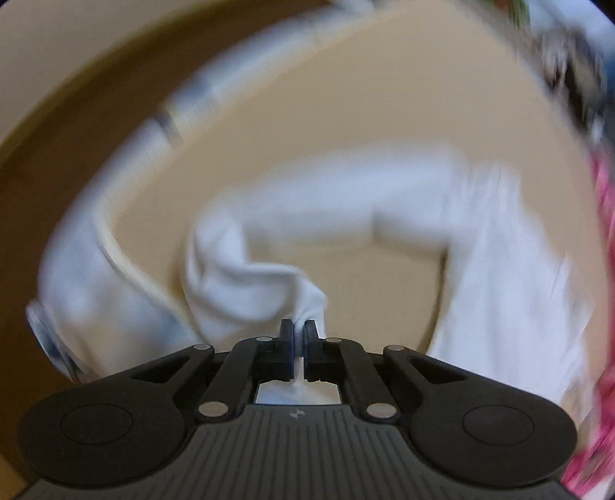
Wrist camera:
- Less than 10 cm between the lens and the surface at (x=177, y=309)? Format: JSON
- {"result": false}
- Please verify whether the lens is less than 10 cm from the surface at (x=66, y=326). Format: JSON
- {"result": false}
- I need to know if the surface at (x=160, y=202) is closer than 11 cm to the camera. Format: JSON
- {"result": false}
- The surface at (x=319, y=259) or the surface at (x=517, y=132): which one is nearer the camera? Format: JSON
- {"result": "surface at (x=319, y=259)"}
